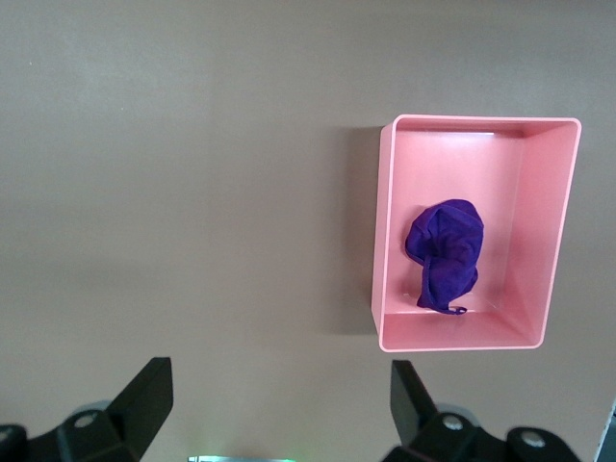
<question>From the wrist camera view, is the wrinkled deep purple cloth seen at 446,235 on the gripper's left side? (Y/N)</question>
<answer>N</answer>
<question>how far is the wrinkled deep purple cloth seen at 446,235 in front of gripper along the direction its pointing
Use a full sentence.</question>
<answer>In the pointing direction, the distance still to close between the jaws and the wrinkled deep purple cloth seen at 446,235 is 15.1in.</answer>
